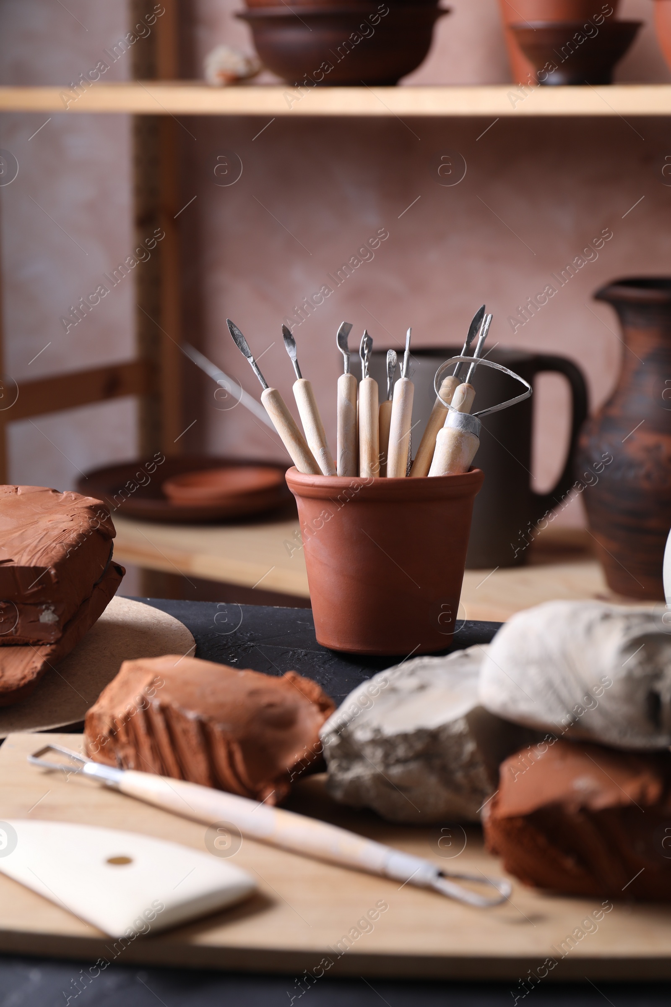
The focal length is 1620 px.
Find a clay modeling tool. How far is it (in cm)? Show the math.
Position in the image: (278, 828)
Edges: (32, 755), (507, 896)
Size in the image = sqrt((507 - 32)^2 + (896 - 755)^2) = 495 px
Real size ≈ 19.9 cm
Depth = focal length * real size / size in the image = 1620 * 19.9 / 495 = 65.1 cm
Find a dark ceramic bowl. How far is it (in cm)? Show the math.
Position in the image: (574, 49)
Edges: (522, 50), (628, 48)
Size in the image = sqrt((628 - 522)^2 + (50 - 48)^2) = 106 px
Real size ≈ 7.4 cm
Depth = focal length * real size / size in the image = 1620 * 7.4 / 106 = 113.1 cm
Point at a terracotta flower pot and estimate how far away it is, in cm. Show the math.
Position in the image: (385, 559)
Edges: (381, 481), (389, 653)
Size in the image = sqrt((389 - 381)^2 + (653 - 481)^2) = 172 px
Real size ≈ 8.5 cm
Depth = focal length * real size / size in the image = 1620 * 8.5 / 172 = 80.1 cm
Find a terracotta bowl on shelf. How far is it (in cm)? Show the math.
Position in the image: (202, 502)
Edges: (77, 489), (287, 489)
Size in the image = 287 - 77 = 210 px
Real size ≈ 17.9 cm
Depth = focal length * real size / size in the image = 1620 * 17.9 / 210 = 138.1 cm
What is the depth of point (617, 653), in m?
0.628
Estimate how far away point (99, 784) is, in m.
0.694
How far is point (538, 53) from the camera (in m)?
1.153
